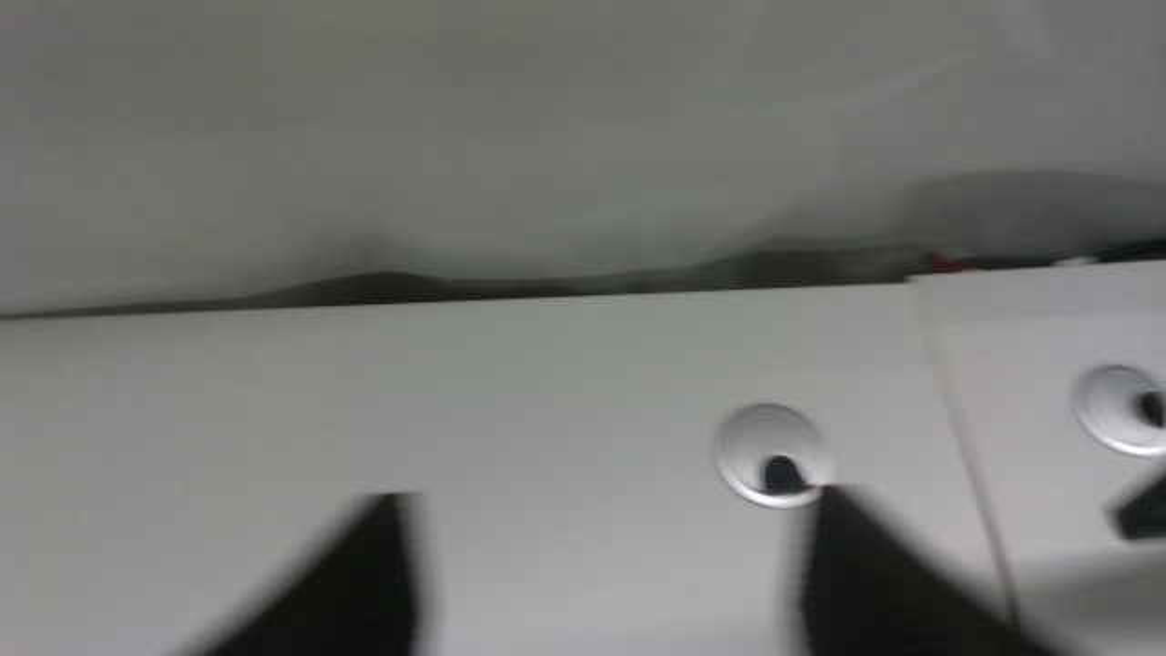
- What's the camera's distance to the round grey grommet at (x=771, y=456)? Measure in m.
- Roughly 0.414 m.
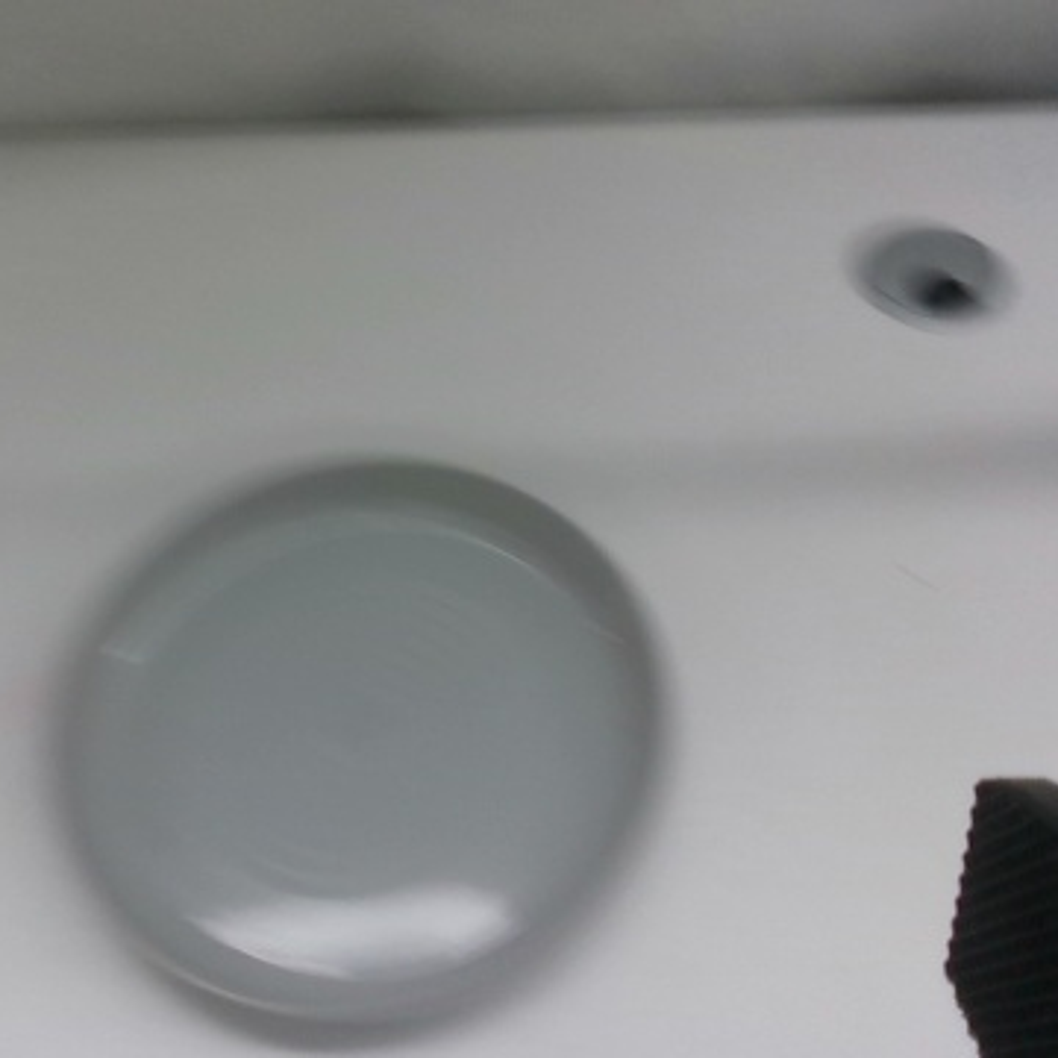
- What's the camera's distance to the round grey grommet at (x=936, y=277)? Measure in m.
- Roughly 0.511 m.
